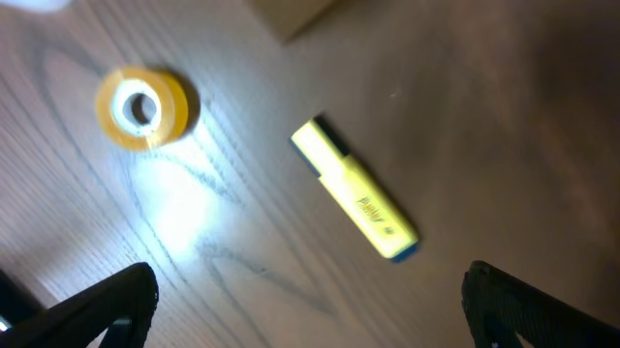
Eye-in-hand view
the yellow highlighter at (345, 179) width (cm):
2.8
